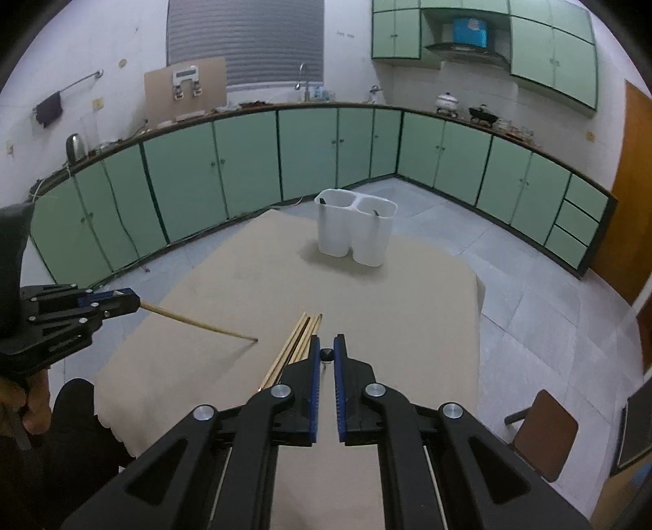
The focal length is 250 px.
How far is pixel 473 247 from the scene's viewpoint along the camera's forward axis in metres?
1.510

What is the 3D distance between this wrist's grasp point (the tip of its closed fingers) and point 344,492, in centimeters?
22.2

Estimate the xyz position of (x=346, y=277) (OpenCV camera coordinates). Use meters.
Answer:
(0.038, -0.002, 0.482)

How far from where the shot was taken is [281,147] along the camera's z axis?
152.9cm

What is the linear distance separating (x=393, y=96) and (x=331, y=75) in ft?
3.256

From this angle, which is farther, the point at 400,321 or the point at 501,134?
the point at 501,134

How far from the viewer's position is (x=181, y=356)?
0.336 meters

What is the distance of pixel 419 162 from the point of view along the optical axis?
7.114 ft

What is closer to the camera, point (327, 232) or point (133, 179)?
point (327, 232)

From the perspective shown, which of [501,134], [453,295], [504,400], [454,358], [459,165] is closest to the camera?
[454,358]

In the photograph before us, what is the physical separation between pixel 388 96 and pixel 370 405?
3.317m

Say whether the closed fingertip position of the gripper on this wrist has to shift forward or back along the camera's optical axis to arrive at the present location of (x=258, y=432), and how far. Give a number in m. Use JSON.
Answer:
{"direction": "back", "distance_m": 0.075}

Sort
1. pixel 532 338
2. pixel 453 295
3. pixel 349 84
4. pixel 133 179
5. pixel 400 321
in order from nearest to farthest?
pixel 400 321, pixel 453 295, pixel 532 338, pixel 133 179, pixel 349 84

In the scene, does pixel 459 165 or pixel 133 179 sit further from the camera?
pixel 459 165

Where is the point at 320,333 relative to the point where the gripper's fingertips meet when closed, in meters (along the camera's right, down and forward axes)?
(-0.011, 0.050, 0.253)

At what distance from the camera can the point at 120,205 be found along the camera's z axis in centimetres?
102.4

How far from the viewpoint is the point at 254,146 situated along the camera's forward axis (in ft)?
4.625

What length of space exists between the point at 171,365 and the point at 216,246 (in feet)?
4.137

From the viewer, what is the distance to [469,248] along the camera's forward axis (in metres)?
1.500

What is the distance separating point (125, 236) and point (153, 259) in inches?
10.36

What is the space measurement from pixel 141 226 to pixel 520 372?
213.8 centimetres

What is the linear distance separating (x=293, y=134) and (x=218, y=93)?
622 mm

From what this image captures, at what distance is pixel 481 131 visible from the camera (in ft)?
4.972

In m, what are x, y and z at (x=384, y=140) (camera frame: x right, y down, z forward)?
(0.547, -1.297, 2.075)

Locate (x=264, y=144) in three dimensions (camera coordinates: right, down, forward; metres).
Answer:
(-0.406, -0.877, 1.441)

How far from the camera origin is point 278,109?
4.418 ft

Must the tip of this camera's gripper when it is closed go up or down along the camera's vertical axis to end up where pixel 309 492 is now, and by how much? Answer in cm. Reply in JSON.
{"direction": "down", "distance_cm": 20.7}
